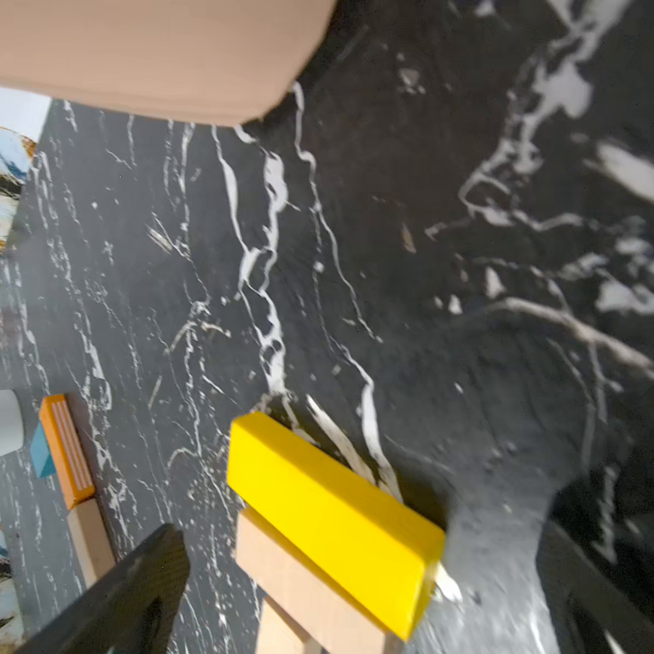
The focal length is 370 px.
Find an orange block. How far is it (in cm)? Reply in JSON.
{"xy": [58, 425], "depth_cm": 30.5}
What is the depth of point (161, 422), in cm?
21.9
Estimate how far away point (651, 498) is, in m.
0.083
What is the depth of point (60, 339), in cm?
31.2
